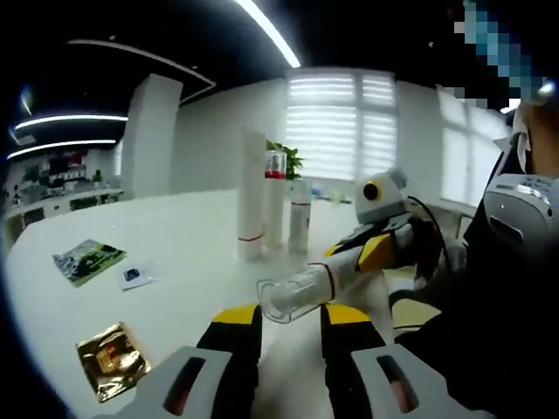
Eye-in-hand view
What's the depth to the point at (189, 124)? 305 cm.
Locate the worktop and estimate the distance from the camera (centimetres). (175, 236), 33 cm
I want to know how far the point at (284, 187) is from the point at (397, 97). Just about 275 cm.
